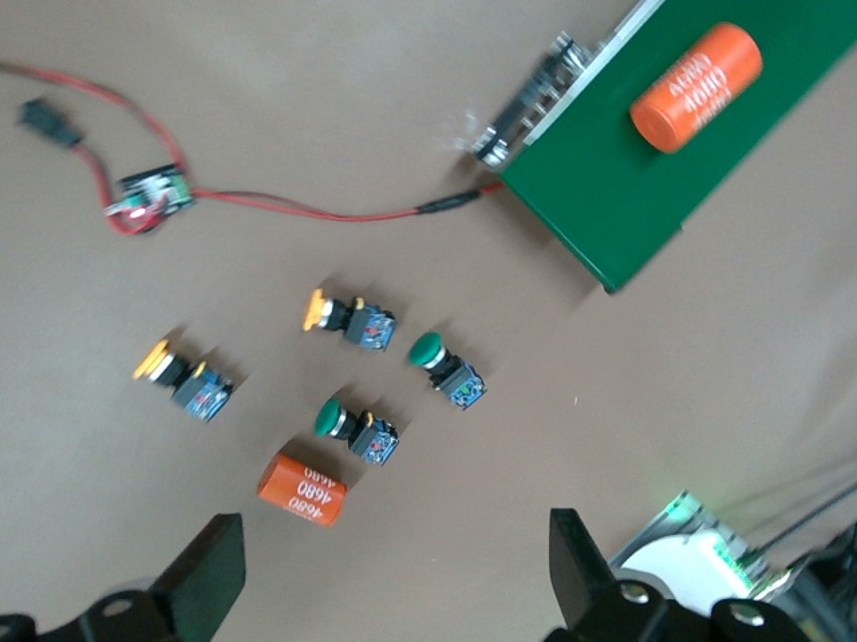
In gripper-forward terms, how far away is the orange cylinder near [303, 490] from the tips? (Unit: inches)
Around 12.9 inches
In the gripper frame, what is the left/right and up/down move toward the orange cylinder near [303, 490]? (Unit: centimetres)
11.6 centimetres left; 12.6 centimetres down
